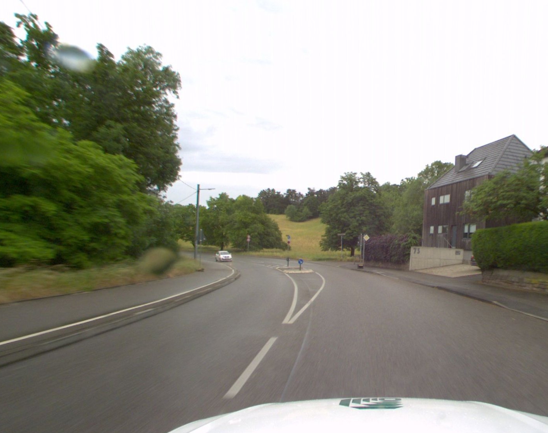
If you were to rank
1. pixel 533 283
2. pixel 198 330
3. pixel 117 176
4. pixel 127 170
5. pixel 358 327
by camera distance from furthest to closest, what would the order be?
pixel 127 170 → pixel 117 176 → pixel 533 283 → pixel 198 330 → pixel 358 327

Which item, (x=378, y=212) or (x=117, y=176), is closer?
(x=117, y=176)

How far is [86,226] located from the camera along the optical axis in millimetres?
16116

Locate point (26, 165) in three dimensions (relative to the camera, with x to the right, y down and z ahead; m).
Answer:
(-7.48, -1.47, 14.48)

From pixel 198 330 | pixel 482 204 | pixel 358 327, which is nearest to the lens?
pixel 358 327

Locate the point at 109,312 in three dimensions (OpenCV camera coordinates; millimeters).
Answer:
(-3672, 2259, 9895)

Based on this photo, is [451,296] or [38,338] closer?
[38,338]

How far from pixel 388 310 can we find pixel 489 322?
9.83ft

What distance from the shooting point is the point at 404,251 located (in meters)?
27.8

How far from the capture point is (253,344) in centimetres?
666

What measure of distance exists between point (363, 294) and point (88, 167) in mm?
11690

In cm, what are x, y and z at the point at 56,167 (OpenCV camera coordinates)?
(-683, -149, 1483)

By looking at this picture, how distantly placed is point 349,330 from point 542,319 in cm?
458

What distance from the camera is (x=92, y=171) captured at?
15.5 meters

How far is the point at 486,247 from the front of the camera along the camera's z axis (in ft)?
50.6

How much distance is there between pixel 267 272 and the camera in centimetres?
3151

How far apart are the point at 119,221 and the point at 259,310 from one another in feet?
26.3

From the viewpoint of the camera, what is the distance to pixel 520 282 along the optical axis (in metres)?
13.4

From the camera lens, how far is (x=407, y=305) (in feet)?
35.5

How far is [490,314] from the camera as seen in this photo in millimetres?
8423

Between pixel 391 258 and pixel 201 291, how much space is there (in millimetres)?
19042

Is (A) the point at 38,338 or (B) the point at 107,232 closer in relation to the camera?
(A) the point at 38,338

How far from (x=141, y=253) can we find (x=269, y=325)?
2212 centimetres
